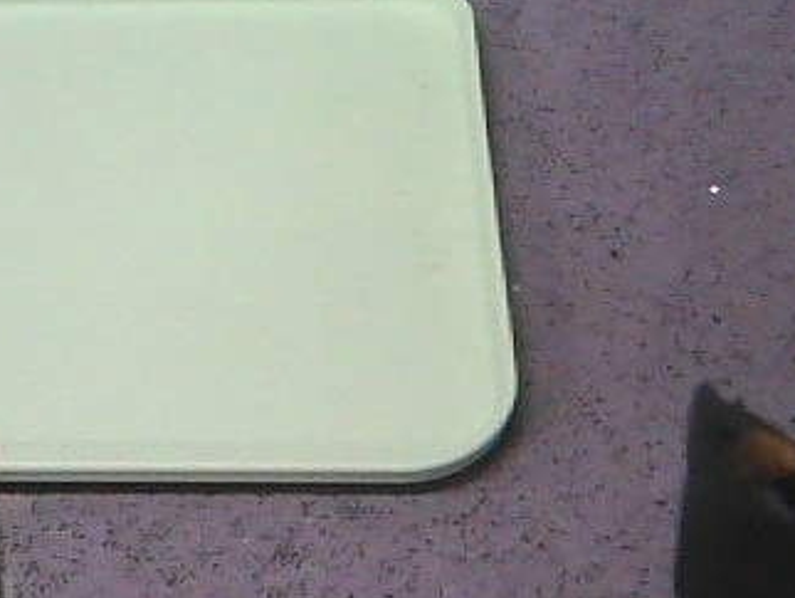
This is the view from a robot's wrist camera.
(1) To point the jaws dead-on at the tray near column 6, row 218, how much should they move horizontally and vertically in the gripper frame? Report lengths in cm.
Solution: 11.2 left and 9.4 down
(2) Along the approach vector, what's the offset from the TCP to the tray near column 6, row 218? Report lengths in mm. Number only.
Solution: 302
